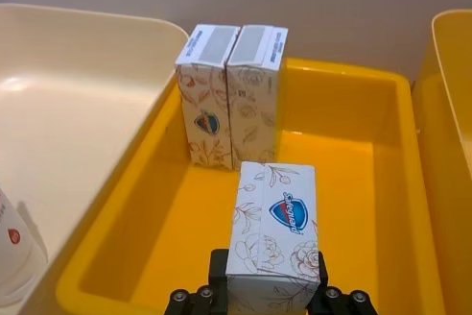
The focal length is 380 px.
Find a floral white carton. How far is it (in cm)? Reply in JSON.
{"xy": [272, 262], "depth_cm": 14.8}
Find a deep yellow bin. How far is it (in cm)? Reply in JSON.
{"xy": [147, 246], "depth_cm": 25.8}
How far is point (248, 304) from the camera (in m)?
0.16
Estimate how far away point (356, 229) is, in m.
0.29
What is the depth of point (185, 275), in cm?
25.8
